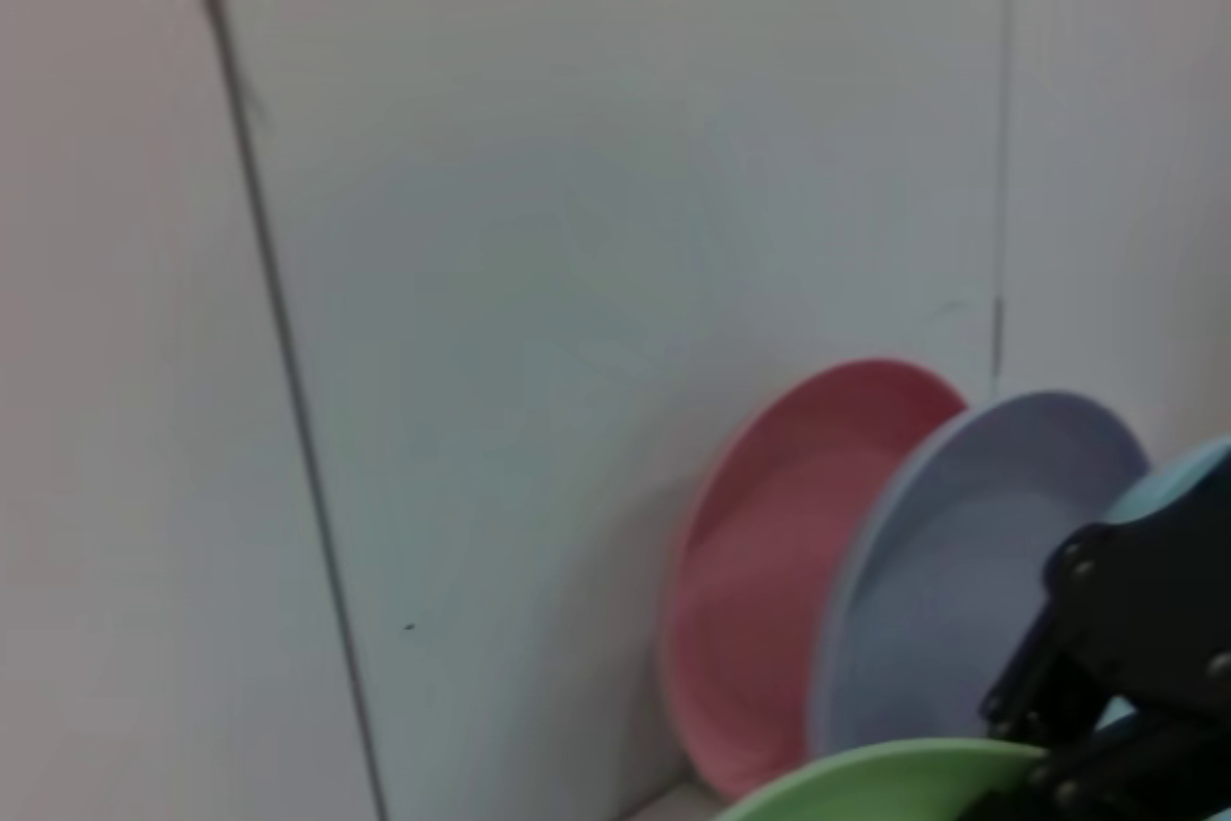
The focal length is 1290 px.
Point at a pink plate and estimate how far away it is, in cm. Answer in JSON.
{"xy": [796, 577], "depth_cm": 55.4}
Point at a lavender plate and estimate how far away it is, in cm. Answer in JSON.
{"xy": [976, 577], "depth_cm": 52.1}
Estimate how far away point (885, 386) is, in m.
0.54
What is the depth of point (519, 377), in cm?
48.5
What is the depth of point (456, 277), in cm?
45.4
